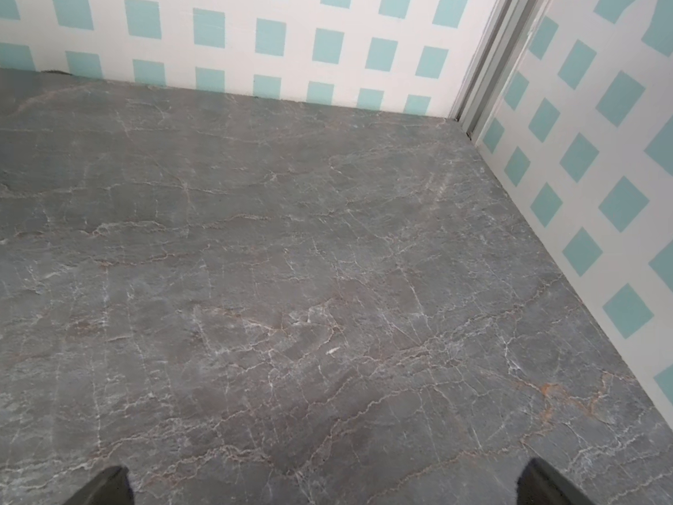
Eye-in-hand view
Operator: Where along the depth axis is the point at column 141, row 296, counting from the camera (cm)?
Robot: The camera is 21.6 centimetres from the point at column 141, row 296.
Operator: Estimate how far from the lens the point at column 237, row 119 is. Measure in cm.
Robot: I'd say 36.9 centimetres.
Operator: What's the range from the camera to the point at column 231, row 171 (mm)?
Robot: I'd say 315 millimetres.
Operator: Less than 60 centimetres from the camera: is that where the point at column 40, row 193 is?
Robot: yep
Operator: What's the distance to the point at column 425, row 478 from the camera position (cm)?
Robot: Its depth is about 18.3 centimetres.
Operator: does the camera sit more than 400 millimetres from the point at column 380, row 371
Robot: nope
